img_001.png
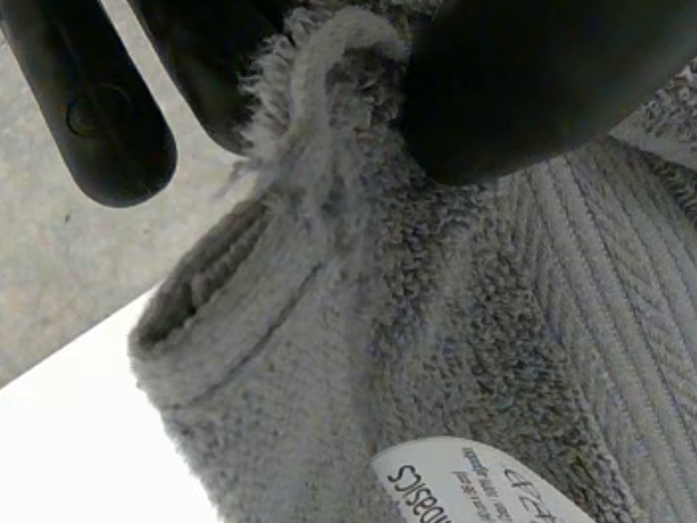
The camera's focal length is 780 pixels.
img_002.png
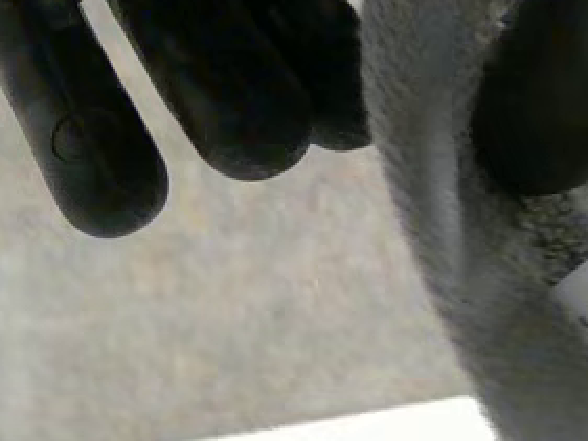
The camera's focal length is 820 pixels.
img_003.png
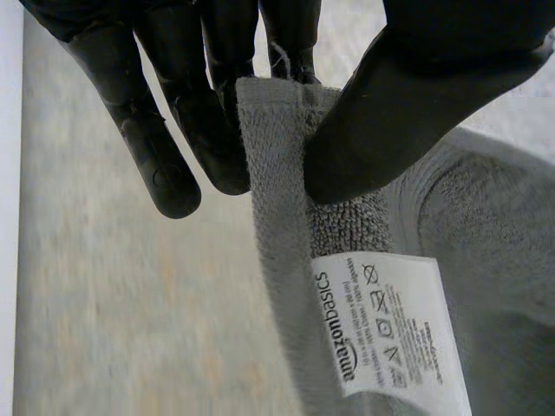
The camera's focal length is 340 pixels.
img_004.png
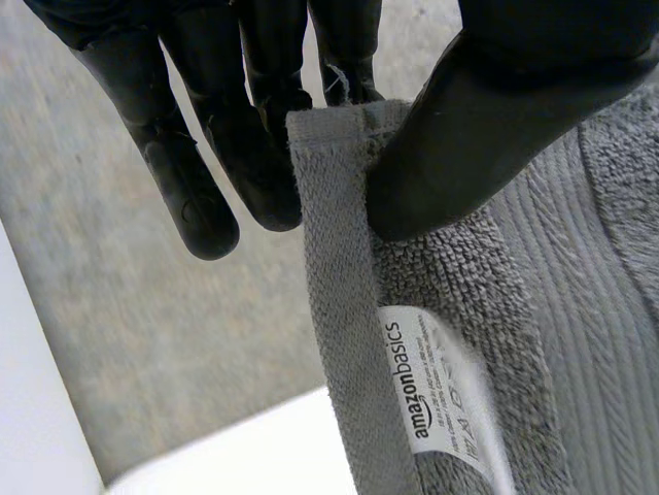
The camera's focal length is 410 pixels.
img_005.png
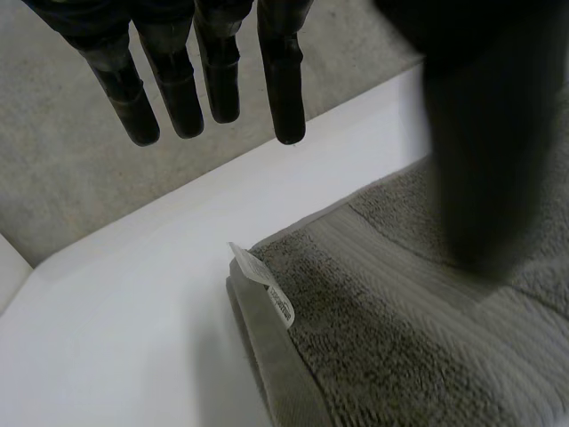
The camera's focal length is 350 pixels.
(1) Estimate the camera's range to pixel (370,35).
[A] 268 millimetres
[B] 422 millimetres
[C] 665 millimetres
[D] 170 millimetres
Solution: [C] 665 millimetres
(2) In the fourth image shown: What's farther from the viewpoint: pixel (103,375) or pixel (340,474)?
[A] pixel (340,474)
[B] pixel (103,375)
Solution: [B] pixel (103,375)
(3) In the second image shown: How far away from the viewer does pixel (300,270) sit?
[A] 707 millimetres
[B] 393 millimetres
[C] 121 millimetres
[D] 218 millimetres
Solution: [A] 707 millimetres
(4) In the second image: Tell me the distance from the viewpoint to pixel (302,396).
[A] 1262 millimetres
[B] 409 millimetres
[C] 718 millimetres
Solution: [C] 718 millimetres
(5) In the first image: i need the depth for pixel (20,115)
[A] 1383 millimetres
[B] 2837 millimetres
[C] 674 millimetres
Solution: [C] 674 millimetres
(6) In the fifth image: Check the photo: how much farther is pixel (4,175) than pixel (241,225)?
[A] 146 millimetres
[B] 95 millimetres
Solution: [A] 146 millimetres
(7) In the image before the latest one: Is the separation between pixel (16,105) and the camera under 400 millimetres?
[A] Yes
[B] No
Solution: [B] No
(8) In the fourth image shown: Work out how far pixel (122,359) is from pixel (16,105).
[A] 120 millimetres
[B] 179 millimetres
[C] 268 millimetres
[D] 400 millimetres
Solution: [D] 400 millimetres
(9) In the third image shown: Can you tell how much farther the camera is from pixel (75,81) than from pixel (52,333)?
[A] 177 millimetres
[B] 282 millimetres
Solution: [A] 177 millimetres
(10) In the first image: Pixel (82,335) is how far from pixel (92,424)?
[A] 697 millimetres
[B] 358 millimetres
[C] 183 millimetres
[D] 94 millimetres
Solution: [C] 183 millimetres
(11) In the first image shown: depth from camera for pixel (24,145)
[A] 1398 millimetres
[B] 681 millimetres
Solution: [B] 681 millimetres
